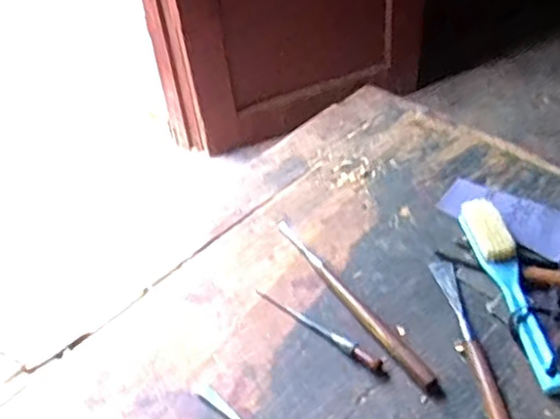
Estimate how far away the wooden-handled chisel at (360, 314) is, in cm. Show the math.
Edges: (278, 222), (437, 392)
Physical span ≈ 23.8 cm
Apparent span = √((437 - 278)² + (392 - 222)²) = 233 px
Focal length ≈ 630 px
Distance = focal length · physical span / apparent span = 630 · 23.8 / 233 = 64.4 cm
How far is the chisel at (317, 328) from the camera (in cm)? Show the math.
Edges: (257, 290), (382, 374)
Physical span ≈ 14.9 cm
Apparent span = √((382 - 257)² + (374 - 290)²) = 151 px
Distance = focal length · physical span / apparent span = 630 · 14.9 / 151 = 62.2 cm
